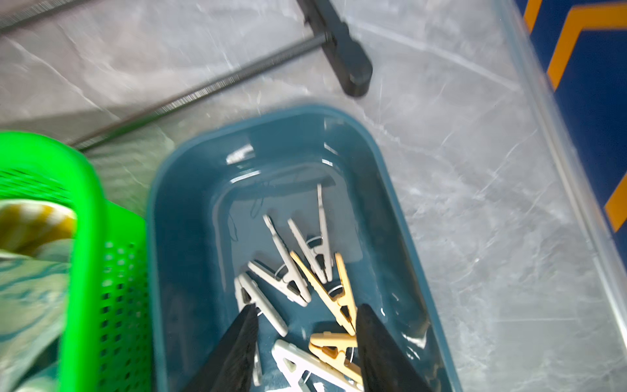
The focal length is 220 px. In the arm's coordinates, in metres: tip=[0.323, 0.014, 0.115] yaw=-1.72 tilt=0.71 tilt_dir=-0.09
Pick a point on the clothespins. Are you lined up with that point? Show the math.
Clothespins: at (305, 271)
Where the gripper would land if lowered vertically: (313, 284)
Offset right in the image: about -0.006 m
Offset up in the image: about 0.009 m
Image right, in the arm's axes = (cos(yaw), sin(yaw)) = (cos(-1.72), sin(-1.72)) = (-0.149, -0.989)
Image up, in the arm's axes = (-sin(yaw), cos(yaw)) = (0.989, -0.149)
Move = offset right * image right + offset up * image up = -0.006 * (-0.149, -0.989) + 0.009 * (0.989, -0.149) = (0.010, 0.005) m
New position = tip + move = (0.323, 0.014) + (0.010, 0.005) = (0.333, 0.019) m
Distance to move = sqrt(0.010^2 + 0.005^2) = 0.011 m
Lined up (within 0.02 m)? 0.011 < 0.02, so yes
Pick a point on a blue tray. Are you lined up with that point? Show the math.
Blue tray: at (189, 203)
Where the gripper would land if lowered vertically: (313, 284)
Offset right in the image: about -0.102 m
Offset up in the image: about 0.060 m
Image right, in the arm's axes = (cos(yaw), sin(yaw)) = (cos(-1.72), sin(-1.72)) = (-0.149, -0.989)
Image up, in the arm's axes = (-sin(yaw), cos(yaw)) = (0.989, -0.149)
Move = offset right * image right + offset up * image up = -0.102 * (-0.149, -0.989) + 0.060 * (0.989, -0.149) = (0.075, 0.092) m
New position = tip + move = (0.323, 0.014) + (0.075, 0.092) = (0.398, 0.106) m
Distance to move = sqrt(0.075^2 + 0.092^2) = 0.119 m
Lined up (within 0.02 m)? 0.119 >= 0.02, so no
